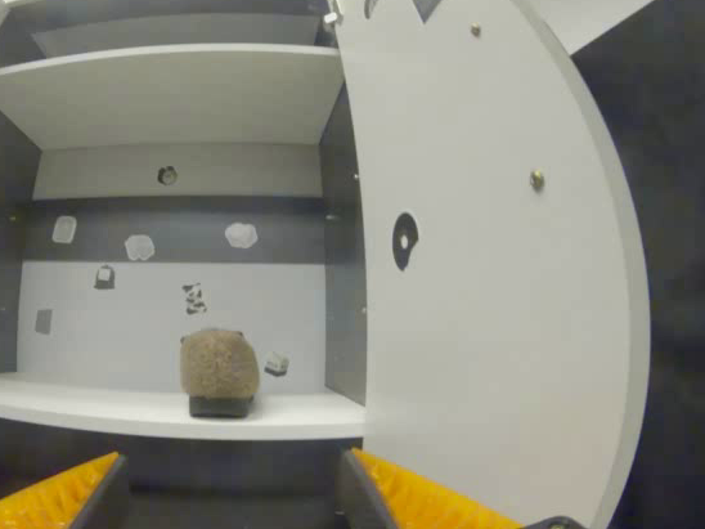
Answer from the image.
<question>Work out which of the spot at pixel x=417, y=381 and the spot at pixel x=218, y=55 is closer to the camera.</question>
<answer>The spot at pixel x=417, y=381</answer>
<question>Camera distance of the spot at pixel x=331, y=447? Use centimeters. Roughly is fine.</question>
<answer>~55 centimeters</answer>
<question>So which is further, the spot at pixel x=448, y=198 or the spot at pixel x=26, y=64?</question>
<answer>The spot at pixel x=26, y=64</answer>
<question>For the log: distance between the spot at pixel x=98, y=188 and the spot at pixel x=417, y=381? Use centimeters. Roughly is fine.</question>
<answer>~60 centimeters</answer>
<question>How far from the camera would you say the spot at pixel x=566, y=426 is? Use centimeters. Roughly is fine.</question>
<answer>~13 centimeters</answer>
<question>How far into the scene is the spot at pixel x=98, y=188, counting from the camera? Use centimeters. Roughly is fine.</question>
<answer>~57 centimeters</answer>
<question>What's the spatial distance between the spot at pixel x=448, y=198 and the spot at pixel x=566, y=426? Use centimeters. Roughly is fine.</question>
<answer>~15 centimeters</answer>
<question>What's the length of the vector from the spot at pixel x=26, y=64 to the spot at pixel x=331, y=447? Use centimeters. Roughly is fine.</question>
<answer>~74 centimeters</answer>
